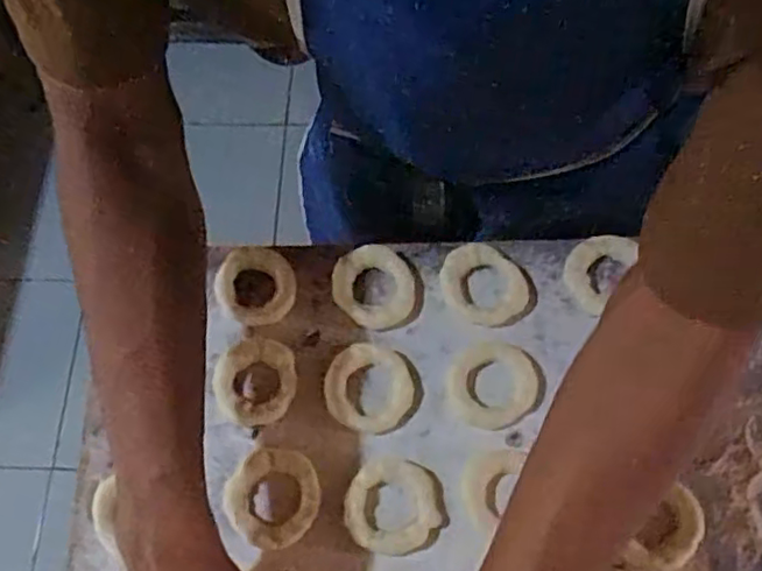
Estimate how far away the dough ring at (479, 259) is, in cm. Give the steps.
Edge pixels: (440, 284), (530, 284)
Actual size ≈ 6.7 cm
Size in the image = 530 − 440 = 90 px
Focal length ≈ 730 px
Distance from the camera = focal length × actual size / size in the image = 730 × 6.7 / 90 = 54.3 cm
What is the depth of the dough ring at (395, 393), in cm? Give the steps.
Edge pixels: (323, 388), (416, 388)
Actual size ≈ 6.6 cm
Size in the image = 416 − 323 = 93 px
Distance from the camera = focal length × actual size / size in the image = 730 × 6.6 / 93 = 51.8 cm
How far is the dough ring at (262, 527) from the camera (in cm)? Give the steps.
Edge pixels: (271, 447), (271, 550)
Actual size ≈ 6.8 cm
Size in the image = 550 − 447 = 103 px
Distance from the camera = focal length × actual size / size in the image = 730 × 6.8 / 103 = 48.2 cm
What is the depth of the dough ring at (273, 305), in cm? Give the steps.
Edge pixels: (213, 286), (296, 286)
Actual size ≈ 6.1 cm
Size in the image = 296 − 213 = 83 px
Distance from the camera = focal length × actual size / size in the image = 730 × 6.1 / 83 = 53.7 cm
